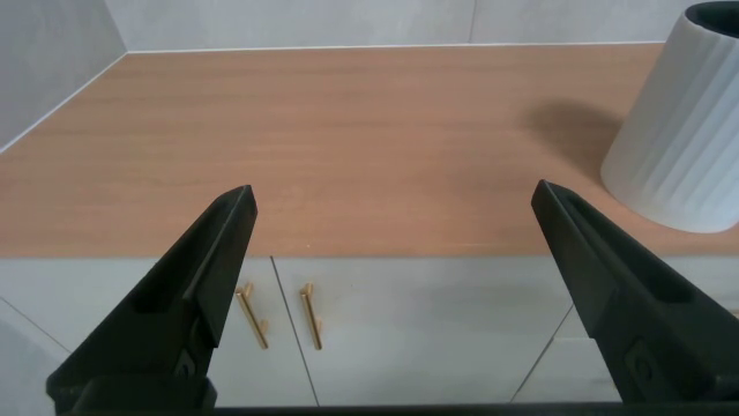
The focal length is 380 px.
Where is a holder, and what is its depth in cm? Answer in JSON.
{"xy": [687, 127], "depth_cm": 36.2}
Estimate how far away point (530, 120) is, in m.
0.602
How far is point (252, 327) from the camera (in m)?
0.539
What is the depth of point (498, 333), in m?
0.588
